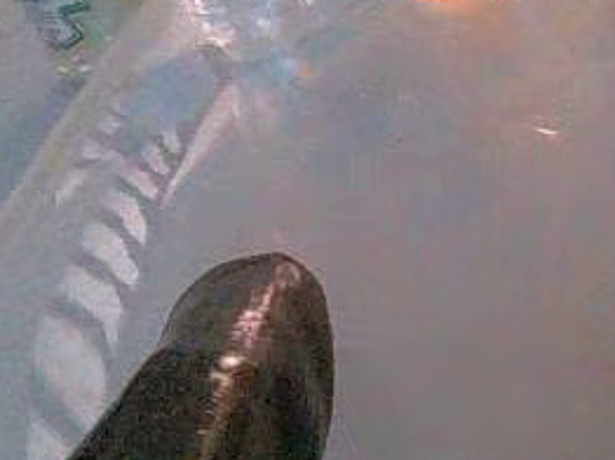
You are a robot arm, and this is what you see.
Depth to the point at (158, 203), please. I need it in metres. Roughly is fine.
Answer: 0.24 m
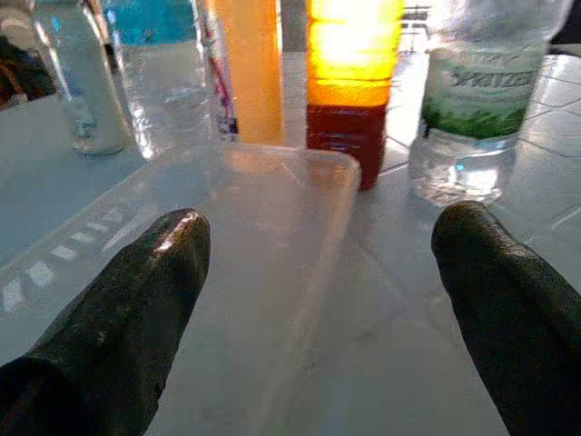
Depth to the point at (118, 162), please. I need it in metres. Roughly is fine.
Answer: 0.29 m
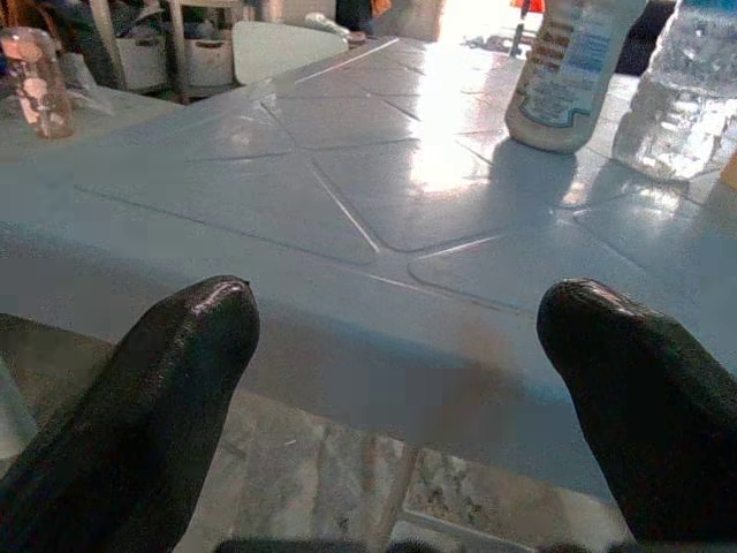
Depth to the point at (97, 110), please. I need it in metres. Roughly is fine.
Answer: 1.02 m
